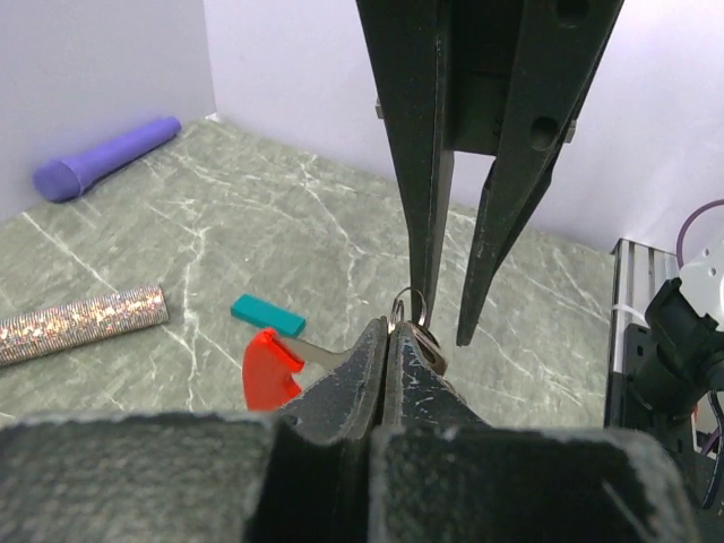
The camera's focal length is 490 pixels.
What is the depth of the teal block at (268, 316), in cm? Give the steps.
True size ≈ 8.0 cm
Endpoints: (234, 302), (302, 330)
Size in the image = √((302 - 234)² + (330 - 302)²) = 74 px
Depth = focal length × true size / size in the image = 490 × 8.0 / 74 = 53.0 cm
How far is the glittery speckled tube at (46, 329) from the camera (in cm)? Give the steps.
True size ≈ 3.8 cm
Endpoints: (42, 310), (52, 352)
Size in the image = √((52 - 42)² + (352 - 310)²) = 43 px
Depth = focal length × true size / size in the image = 490 × 3.8 / 43 = 43.3 cm
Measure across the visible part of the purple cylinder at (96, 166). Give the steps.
True size ≈ 21.5 cm
Endpoints: (36, 190), (176, 135)
Size in the image = √((176 - 36)² + (190 - 135)²) = 150 px
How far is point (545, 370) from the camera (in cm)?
52.8
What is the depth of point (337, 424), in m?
0.075
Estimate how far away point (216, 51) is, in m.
0.781
